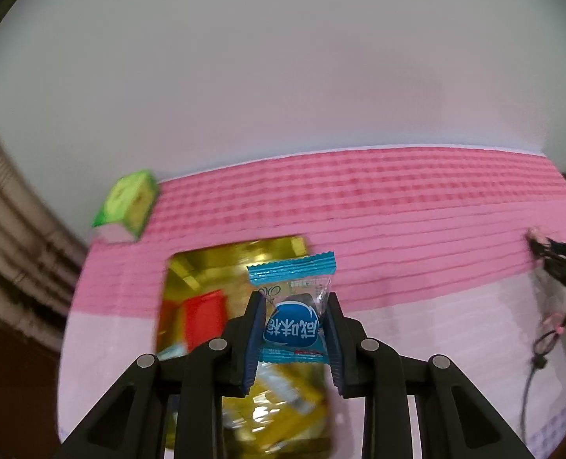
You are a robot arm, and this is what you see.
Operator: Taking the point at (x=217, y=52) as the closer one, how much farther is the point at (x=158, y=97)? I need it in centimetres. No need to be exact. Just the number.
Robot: 5
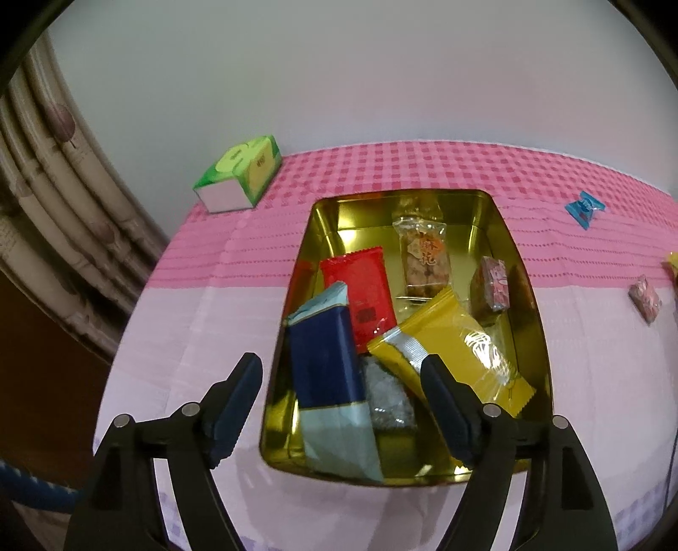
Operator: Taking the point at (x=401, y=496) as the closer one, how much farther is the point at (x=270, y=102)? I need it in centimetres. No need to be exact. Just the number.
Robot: 23
